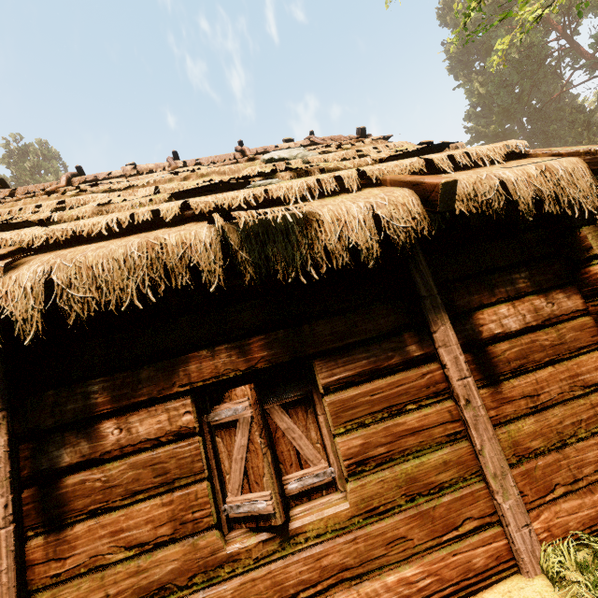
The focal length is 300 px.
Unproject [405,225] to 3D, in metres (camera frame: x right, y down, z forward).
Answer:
(1.00, -0.69, 2.82)

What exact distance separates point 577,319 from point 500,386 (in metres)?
1.27

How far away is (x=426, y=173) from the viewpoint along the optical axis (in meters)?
3.80

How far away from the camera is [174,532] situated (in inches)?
94.4

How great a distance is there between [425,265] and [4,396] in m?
3.98

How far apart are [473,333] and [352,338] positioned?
1282mm

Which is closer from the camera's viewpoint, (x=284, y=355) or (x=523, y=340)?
(x=284, y=355)

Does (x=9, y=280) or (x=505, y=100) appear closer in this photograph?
(x=9, y=280)

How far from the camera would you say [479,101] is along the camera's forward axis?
63.3 m

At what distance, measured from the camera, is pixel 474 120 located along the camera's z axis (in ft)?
206

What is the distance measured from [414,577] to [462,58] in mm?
92242

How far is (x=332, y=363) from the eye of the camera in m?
2.87

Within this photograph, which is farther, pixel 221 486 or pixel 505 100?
pixel 505 100

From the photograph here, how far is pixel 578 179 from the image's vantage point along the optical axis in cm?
323

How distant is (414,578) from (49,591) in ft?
9.30

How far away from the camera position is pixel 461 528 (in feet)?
8.55

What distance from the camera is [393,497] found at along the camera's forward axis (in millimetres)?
2617

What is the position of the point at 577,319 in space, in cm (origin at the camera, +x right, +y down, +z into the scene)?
(305, 22, 327)

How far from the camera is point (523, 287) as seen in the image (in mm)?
3281

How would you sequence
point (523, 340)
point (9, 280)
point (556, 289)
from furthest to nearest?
point (556, 289), point (523, 340), point (9, 280)

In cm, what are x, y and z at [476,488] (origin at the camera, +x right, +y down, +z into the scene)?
(160, 171, 271)

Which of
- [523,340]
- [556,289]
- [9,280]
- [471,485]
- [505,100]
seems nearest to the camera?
[9,280]

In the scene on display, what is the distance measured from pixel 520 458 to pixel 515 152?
379 centimetres
